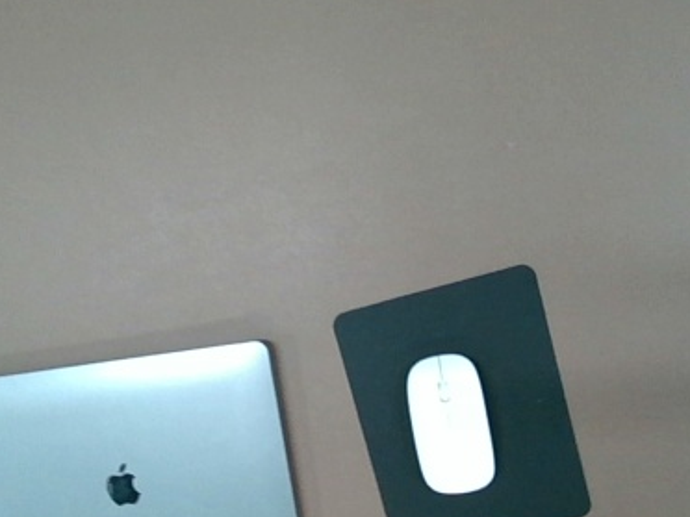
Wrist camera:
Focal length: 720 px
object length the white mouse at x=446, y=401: 11.1 centimeters
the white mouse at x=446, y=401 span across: 5.9 centimeters
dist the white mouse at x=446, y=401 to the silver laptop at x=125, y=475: 28.6 centimeters
